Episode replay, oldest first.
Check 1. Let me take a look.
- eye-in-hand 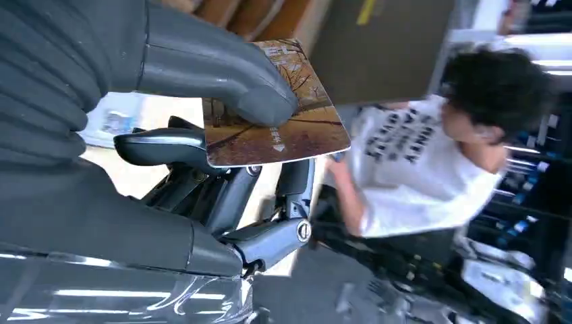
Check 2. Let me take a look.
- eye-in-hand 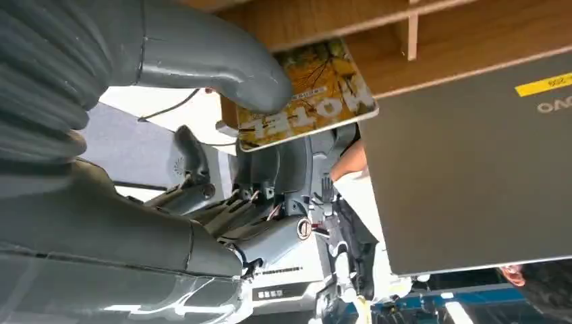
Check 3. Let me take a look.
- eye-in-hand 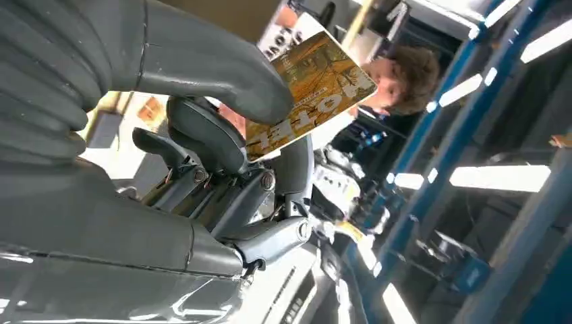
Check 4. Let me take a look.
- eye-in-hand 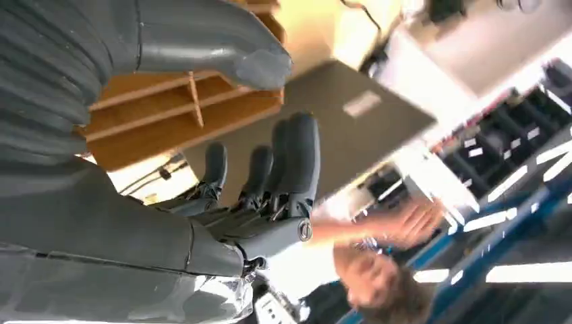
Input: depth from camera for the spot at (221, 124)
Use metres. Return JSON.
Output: {"estimate_m": 0.299}
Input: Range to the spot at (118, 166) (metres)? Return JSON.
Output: {"estimate_m": 0.263}
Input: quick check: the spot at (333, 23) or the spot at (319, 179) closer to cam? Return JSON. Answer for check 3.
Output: {"estimate": "spot at (319, 179)"}
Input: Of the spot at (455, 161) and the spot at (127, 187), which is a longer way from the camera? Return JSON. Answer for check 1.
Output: {"estimate": "spot at (455, 161)"}
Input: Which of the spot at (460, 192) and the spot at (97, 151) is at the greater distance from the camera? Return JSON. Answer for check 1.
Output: {"estimate": "spot at (460, 192)"}
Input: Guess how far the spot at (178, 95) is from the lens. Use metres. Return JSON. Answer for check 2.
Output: {"estimate_m": 0.347}
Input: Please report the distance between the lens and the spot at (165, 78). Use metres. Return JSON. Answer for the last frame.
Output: {"estimate_m": 0.246}
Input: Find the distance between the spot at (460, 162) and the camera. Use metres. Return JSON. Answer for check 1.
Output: {"estimate_m": 0.788}
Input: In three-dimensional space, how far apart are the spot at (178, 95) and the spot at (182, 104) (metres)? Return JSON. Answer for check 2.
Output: {"estimate_m": 0.021}
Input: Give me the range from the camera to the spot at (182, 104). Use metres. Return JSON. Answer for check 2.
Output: {"estimate_m": 0.367}
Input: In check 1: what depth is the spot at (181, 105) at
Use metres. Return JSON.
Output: {"estimate_m": 0.335}
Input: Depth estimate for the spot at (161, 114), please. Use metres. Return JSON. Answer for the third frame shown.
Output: {"estimate_m": 0.647}
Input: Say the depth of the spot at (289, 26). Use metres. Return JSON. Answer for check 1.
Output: {"estimate_m": 0.284}
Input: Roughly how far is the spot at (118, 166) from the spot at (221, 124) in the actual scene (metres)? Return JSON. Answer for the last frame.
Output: {"estimate_m": 0.102}
